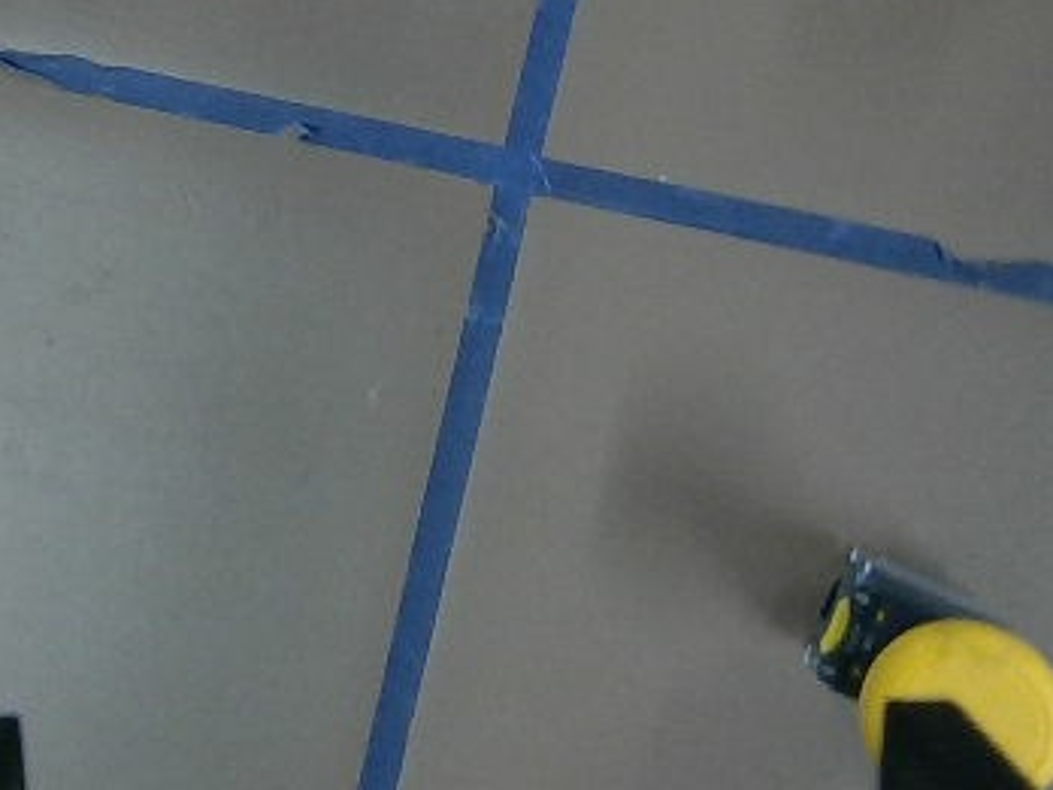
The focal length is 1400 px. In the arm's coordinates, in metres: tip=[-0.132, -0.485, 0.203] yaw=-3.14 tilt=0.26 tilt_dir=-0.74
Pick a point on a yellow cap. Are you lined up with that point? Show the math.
Yellow cap: at (954, 658)
Spot straight below the gripper: (540, 519)
Offset right in the image ≈ 0.083 m
Offset up in the image ≈ -0.016 m
Image right, in the arm's axes = (cos(yaw), sin(yaw)) = (cos(-3.14), sin(-3.14)) = (-1.000, -0.002)
Image up, in the arm's axes = (-sin(yaw), cos(yaw)) = (0.002, -1.000)
Move = offset right * image right + offset up * image up = 0.083 * (-1.000, -0.002) + (-0.016) * (0.002, -1.000) = (-0.083, 0.016) m
New position = tip + move = (-0.132, -0.485) + (-0.083, 0.016) = (-0.215, -0.469) m
Length of the move = sqrt((-0.083)^2 + 0.016^2) = 0.085 m
Lined up (within 0.02 m)? 0.085 >= 0.02, so no
